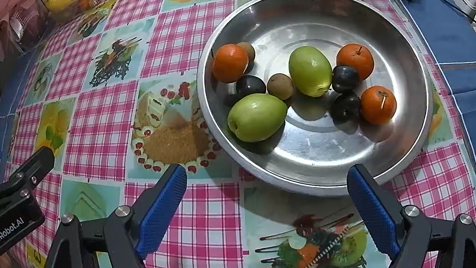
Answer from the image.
Q: Suppose the steel bowl @ [310, 155] gets the label 'smaller item' and the tangerine @ [231, 59] gets 'larger item'. Is that labeling mistaken? Return JSON.
A: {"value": "yes"}
Q: If the photo were a map with north at the top, would the tangerine @ [231, 59] be north of the green fruit @ [257, 115]? Return JSON.
A: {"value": "yes"}
Q: Is the tangerine @ [231, 59] less likely than the steel bowl @ [310, 155] to fit entirely within the robot hand? Return JSON.
A: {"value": "no"}
